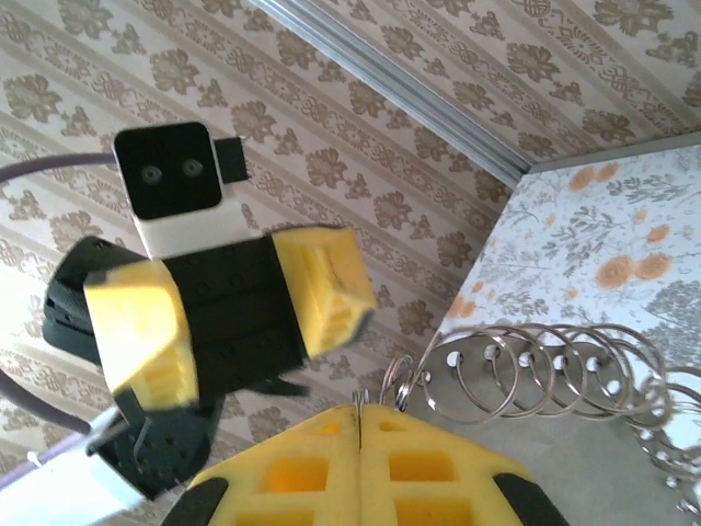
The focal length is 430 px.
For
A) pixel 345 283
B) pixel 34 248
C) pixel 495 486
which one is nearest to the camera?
pixel 495 486

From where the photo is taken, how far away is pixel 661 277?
1.313ft

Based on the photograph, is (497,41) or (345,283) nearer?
(345,283)

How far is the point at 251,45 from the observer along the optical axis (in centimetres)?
66.3

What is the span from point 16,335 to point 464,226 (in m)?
0.736

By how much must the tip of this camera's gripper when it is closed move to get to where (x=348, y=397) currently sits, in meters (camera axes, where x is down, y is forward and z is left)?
(0.202, 0.662, 0.010)

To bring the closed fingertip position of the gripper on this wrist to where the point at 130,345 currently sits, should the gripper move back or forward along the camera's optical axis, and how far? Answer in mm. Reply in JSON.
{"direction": "forward", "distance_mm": 30}

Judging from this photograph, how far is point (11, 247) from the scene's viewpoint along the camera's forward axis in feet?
2.003

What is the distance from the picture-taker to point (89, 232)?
63.4 cm

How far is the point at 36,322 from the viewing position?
0.627 meters

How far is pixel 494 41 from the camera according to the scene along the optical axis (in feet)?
1.711

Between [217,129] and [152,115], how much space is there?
9.5cm

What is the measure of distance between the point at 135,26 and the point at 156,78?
0.250 ft

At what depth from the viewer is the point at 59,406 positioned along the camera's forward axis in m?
0.646

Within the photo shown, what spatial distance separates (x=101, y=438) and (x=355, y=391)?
53.4 cm

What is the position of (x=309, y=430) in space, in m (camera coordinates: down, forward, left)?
(0.031, 0.078, 0.008)

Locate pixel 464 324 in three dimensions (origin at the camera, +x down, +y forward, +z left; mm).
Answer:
(94, 649, -169)

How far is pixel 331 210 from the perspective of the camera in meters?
0.718

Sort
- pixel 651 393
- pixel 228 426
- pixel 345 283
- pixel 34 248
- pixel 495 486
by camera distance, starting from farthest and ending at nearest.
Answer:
pixel 228 426 → pixel 34 248 → pixel 651 393 → pixel 345 283 → pixel 495 486

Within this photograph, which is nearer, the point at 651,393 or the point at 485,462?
the point at 485,462

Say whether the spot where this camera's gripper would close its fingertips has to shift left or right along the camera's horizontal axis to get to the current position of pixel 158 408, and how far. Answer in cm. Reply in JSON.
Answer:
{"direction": "left", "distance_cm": 7.2}

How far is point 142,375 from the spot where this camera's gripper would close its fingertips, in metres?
0.073

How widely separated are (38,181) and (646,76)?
0.787 meters

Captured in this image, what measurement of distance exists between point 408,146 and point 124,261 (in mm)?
569

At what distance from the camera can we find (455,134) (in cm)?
73.7

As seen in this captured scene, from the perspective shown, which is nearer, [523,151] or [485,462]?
[485,462]

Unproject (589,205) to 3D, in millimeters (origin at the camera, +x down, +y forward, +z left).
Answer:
(-73, 539, -300)
